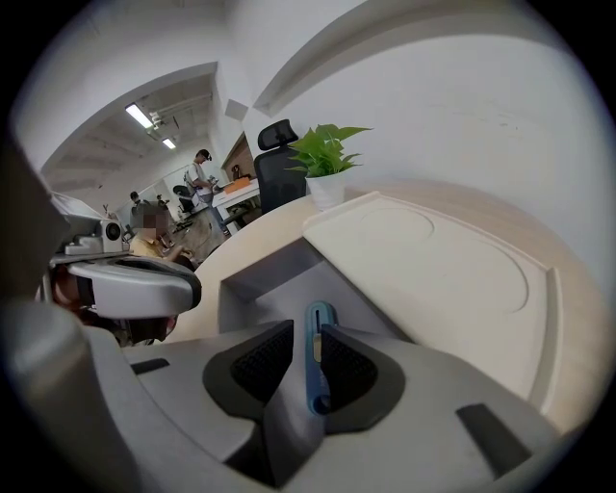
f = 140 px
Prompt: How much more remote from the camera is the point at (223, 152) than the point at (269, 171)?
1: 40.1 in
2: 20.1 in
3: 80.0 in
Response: 3

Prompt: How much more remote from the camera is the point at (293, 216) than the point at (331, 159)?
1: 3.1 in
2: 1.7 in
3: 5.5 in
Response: 3

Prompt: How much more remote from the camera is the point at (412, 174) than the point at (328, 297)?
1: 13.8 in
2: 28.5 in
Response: 1

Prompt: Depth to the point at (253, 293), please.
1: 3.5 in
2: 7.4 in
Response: 2

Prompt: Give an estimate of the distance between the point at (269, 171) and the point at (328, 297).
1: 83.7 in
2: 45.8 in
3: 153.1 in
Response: 2

